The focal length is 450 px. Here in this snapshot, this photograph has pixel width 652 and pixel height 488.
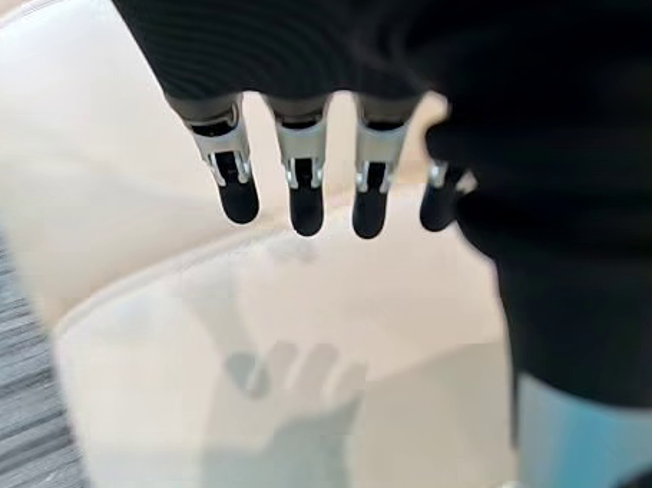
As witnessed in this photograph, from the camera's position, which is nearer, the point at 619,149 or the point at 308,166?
the point at 619,149

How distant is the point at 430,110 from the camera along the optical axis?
0.290 meters

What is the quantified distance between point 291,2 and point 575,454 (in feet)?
0.282

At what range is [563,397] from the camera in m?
0.068

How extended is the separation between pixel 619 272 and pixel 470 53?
3.2 centimetres

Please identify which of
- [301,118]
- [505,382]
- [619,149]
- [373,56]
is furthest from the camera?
[505,382]

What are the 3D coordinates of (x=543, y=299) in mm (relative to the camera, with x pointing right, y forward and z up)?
(30, 59, -8)

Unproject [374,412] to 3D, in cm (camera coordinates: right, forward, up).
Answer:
(2.5, 22.2, -8.7)

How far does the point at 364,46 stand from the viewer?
2.89 inches

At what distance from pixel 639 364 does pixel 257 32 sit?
0.256 feet

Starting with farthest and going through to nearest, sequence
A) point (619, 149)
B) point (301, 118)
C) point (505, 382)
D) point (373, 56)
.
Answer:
point (505, 382) → point (301, 118) → point (373, 56) → point (619, 149)

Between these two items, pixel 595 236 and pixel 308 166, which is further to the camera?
pixel 308 166

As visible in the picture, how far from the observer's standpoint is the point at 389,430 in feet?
0.720

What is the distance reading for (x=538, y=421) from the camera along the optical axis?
0.241 ft

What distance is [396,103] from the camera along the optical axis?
11.3 cm

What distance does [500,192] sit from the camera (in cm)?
5.9

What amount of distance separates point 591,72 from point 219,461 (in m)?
0.220

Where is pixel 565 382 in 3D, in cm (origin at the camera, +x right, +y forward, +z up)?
(3.8, 6.6, -2.2)

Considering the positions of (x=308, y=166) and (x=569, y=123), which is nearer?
(x=569, y=123)

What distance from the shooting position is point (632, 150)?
45mm

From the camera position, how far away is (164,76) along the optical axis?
0.102 metres

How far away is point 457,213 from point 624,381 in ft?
0.116

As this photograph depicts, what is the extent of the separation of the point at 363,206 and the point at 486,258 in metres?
0.131
